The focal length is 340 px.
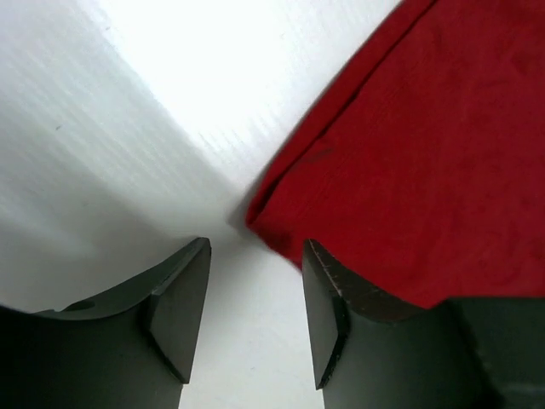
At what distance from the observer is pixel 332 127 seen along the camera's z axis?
16.2cm

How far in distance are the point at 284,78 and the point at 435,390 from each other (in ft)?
0.426

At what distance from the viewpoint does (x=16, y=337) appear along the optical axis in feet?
0.136

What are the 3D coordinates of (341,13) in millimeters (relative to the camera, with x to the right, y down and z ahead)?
(33, -86, 146)

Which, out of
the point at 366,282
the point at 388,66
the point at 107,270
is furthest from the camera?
the point at 388,66

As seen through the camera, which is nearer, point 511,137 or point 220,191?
point 220,191

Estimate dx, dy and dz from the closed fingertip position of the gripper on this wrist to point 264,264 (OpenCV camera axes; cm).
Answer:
(0.5, 1.2, 2.1)

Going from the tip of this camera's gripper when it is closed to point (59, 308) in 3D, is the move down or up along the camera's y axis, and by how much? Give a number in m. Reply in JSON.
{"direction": "down", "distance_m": 0.022}

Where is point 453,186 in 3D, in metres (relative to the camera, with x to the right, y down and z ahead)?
(0.130, -0.015, 0.230)

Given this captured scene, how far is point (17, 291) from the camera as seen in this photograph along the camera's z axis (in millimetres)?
118

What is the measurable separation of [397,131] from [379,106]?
2.1 centimetres

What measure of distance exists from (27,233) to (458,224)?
263 mm

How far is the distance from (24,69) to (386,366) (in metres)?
0.122

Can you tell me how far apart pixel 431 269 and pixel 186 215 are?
194mm

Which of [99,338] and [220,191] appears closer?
[99,338]

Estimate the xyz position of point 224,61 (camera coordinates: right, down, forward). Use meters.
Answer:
(-0.016, -0.056, 0.128)

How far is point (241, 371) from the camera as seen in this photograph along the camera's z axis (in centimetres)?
18.8

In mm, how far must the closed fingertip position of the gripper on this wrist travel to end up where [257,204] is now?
19

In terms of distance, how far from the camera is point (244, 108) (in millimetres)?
138

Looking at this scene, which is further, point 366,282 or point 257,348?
point 257,348

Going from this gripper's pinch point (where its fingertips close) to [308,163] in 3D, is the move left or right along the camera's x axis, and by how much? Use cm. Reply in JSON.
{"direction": "right", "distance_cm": 2.6}

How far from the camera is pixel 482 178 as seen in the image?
24.7cm

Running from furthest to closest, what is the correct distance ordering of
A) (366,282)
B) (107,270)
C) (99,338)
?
(107,270), (366,282), (99,338)

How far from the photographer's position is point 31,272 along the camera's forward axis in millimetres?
118

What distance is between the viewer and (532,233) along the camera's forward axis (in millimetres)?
323

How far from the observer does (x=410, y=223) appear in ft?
0.713

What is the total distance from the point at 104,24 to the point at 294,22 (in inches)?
2.86
